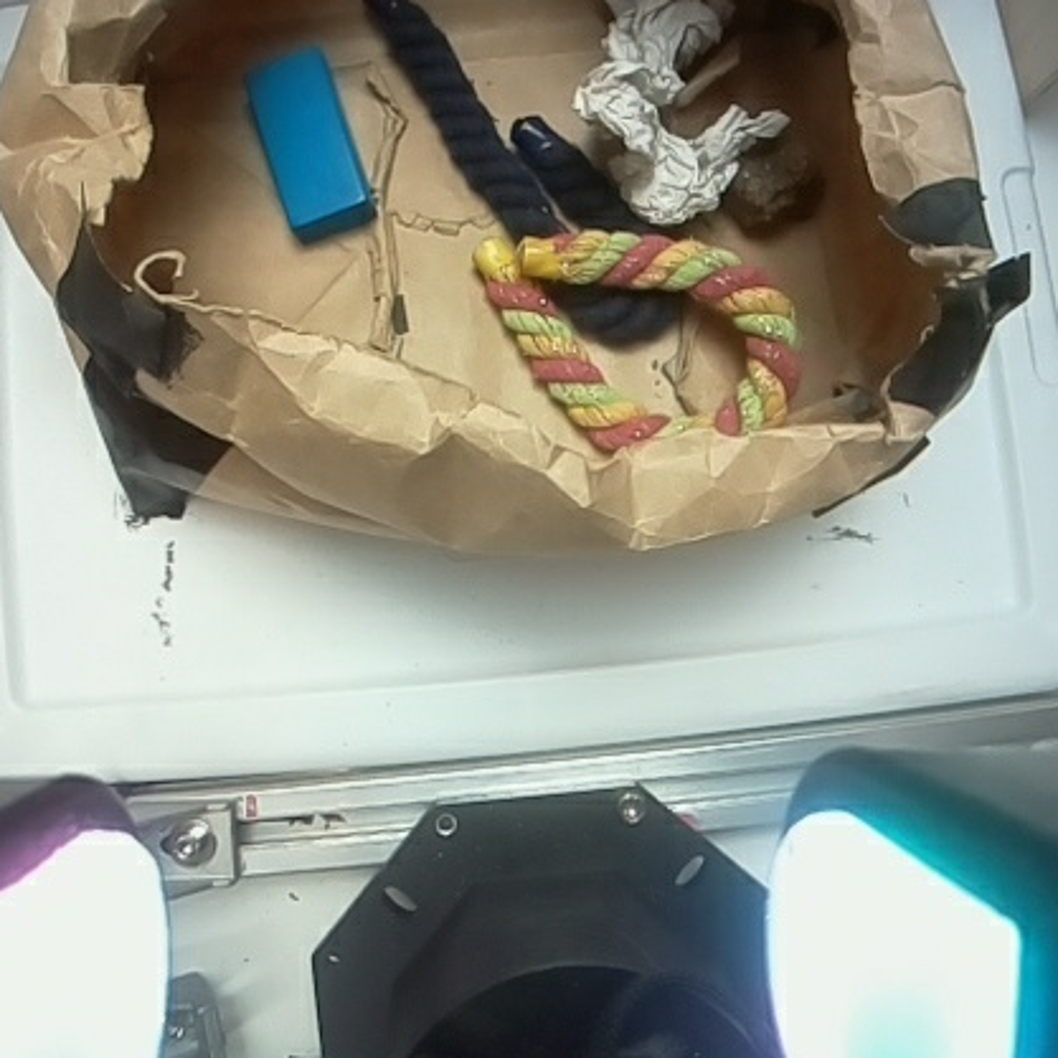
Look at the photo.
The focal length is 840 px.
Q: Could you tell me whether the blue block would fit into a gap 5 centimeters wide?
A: Yes
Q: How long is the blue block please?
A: Looks like 6.9 centimeters.
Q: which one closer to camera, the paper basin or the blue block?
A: The paper basin.
